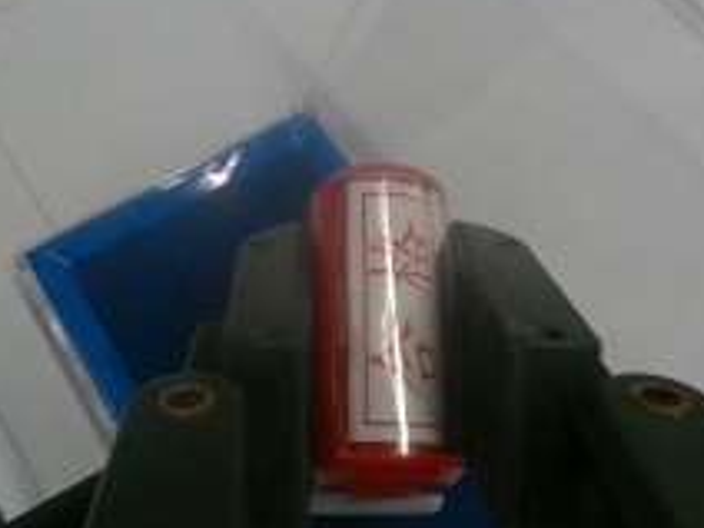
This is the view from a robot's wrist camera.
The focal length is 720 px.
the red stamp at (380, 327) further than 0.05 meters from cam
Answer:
yes
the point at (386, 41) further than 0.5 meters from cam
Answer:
no
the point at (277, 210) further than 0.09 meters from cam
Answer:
yes
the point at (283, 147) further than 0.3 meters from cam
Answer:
no
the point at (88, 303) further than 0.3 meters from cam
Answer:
no
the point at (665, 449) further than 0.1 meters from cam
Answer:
no
